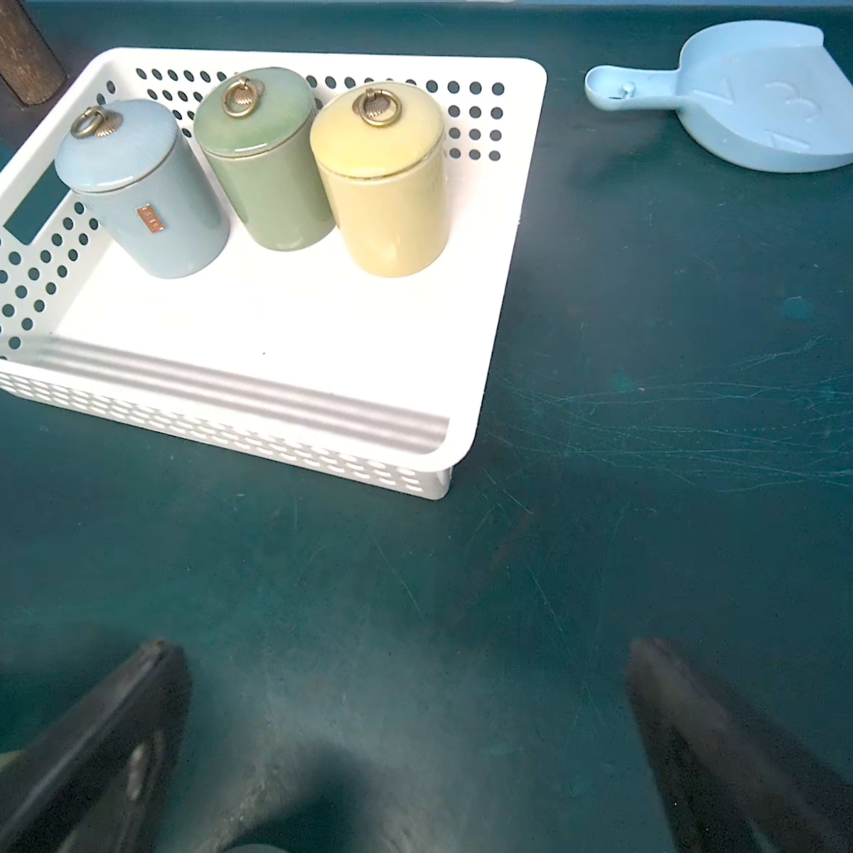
| the yellow canister @ (377, 131) left-right offset | 1.4 centimeters to the left |
| the yellow-green canister @ (254, 119) side relative to gripper (left/right) | left |
| gripper advance to level with the yellow canister @ (377, 131) | 25.2 centimeters |
| the yellow-green canister @ (254, 119) distance from lens | 30.0 centimeters |
